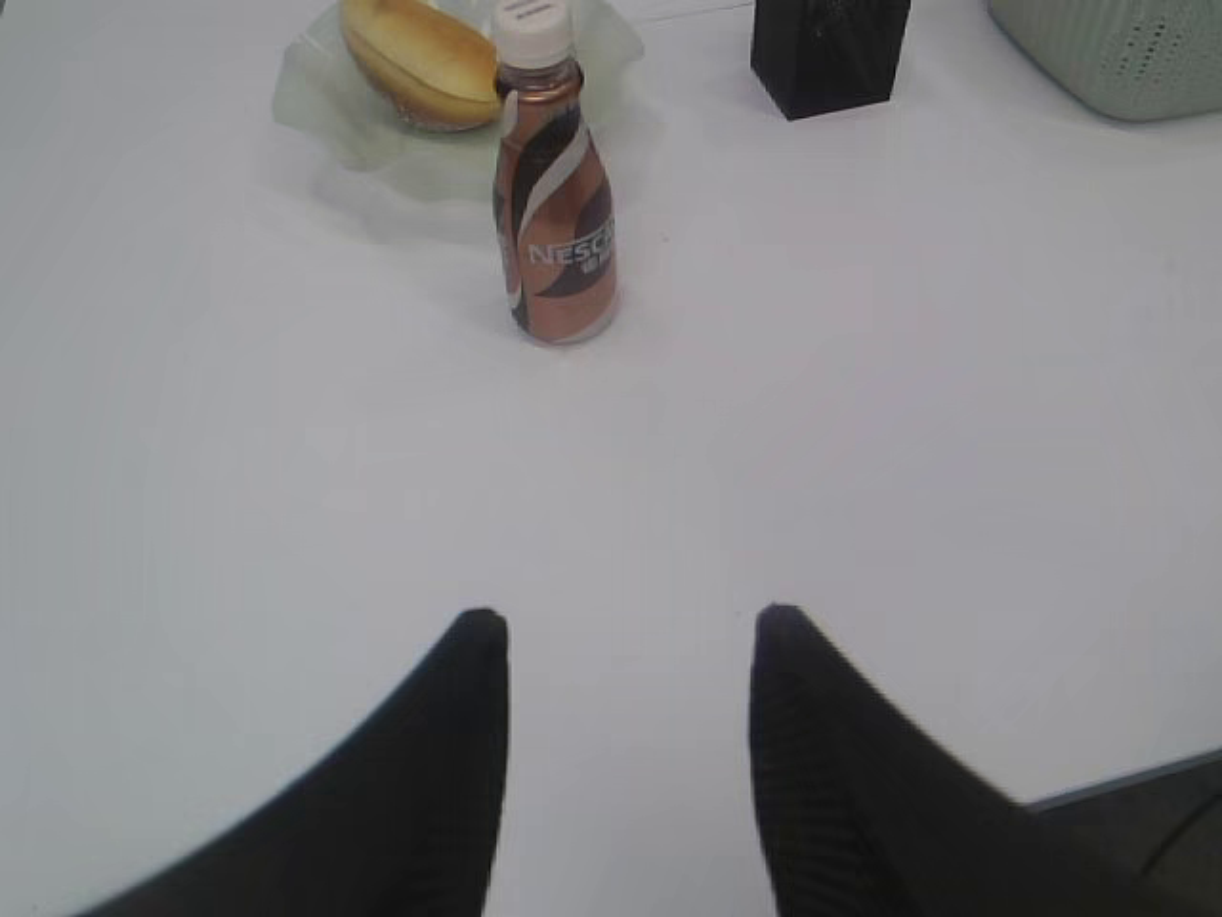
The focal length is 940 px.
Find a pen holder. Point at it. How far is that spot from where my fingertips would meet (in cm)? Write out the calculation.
Where the fingertips would meet: at (634, 705), depth ~ 12.0 cm
Pen holder: at (833, 56), depth ~ 57.3 cm
Ahead = object depth - fingertip depth = 57.3 - 12.0 = 45.3 cm
Right of the fingertips ~ 13.1 cm
Down from the fingertips ~ -26.0 cm
Total distance = sqrt(ahead**2 + right**2 + down**2) = sqrt(45.3**2 + 13.1**2 + (-26.0)**2) = 53.8 cm
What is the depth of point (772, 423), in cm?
44.1
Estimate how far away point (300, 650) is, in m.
0.377
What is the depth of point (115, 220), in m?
0.557
